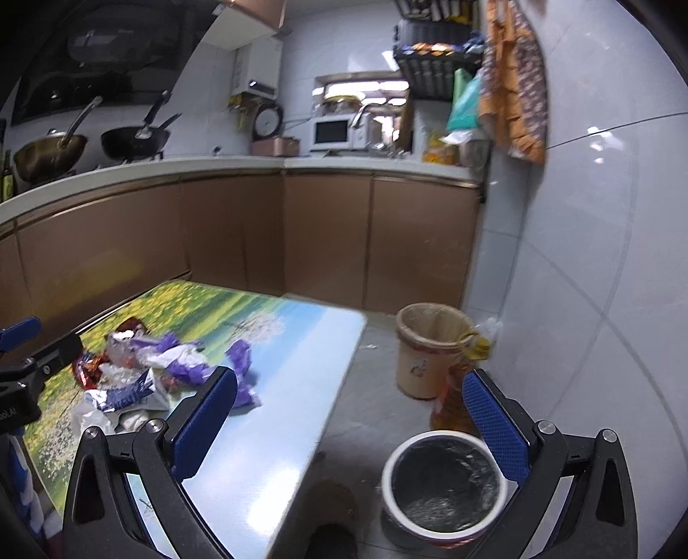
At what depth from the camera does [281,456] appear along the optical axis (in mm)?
242

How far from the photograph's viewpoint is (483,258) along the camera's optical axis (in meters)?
0.852

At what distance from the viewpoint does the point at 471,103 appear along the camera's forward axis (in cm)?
63.5

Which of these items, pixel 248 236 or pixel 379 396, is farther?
pixel 248 236

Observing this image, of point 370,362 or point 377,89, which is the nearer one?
point 370,362

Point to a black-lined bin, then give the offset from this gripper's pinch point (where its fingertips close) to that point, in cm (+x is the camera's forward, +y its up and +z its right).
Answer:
(445,486), offset (35.3, -42.5, 22.7)

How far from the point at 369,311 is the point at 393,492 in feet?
3.204

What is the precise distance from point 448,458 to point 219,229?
3.358ft

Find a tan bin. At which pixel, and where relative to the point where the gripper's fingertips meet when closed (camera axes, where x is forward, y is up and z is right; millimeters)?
(430, 348), offset (642, -132, 243)

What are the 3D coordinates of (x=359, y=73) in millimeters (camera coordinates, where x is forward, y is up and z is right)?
(1330, 1471, 63)

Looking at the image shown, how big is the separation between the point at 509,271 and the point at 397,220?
507mm

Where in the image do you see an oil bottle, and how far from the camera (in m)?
(456, 386), 0.670 m

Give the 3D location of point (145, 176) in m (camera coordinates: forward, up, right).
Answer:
(0.535, 0.334, -0.582)

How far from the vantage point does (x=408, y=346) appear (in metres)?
0.838

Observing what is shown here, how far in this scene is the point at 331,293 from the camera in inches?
53.01

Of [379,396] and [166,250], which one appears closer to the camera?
[166,250]

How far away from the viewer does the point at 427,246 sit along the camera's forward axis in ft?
3.546

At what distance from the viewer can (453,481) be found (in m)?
0.472

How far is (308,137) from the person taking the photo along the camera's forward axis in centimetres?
158.8

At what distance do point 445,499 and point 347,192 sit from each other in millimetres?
1167
